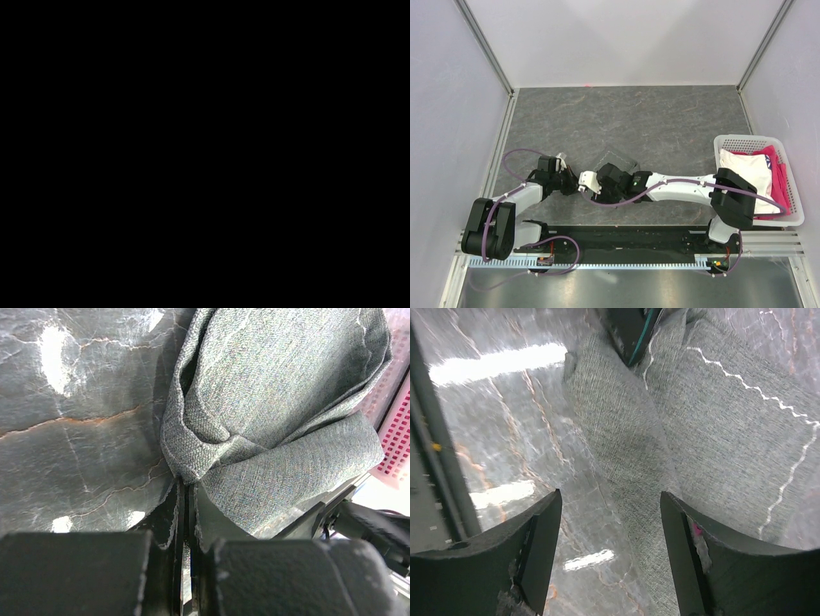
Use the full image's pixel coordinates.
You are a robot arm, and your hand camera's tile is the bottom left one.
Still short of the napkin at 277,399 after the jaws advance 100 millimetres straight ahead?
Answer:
No
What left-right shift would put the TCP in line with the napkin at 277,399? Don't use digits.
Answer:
Sixty-four millimetres to the right
